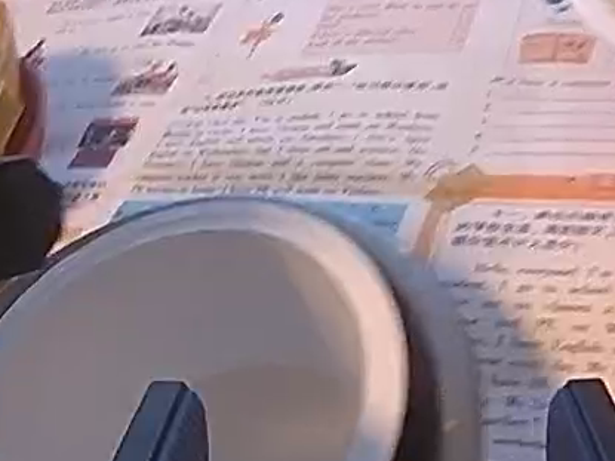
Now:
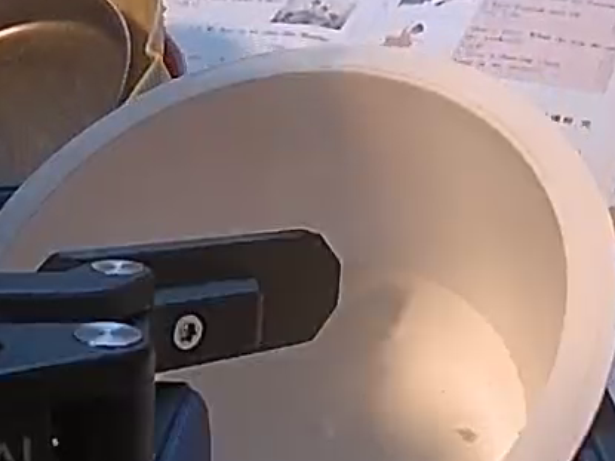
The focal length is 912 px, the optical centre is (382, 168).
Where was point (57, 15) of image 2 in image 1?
out of view
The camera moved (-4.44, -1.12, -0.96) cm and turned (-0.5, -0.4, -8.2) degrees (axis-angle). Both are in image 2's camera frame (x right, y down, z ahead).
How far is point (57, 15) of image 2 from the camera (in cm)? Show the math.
Same point in image 1: out of view, so can't triangulate
Estimated depth ≈ 36.0 cm
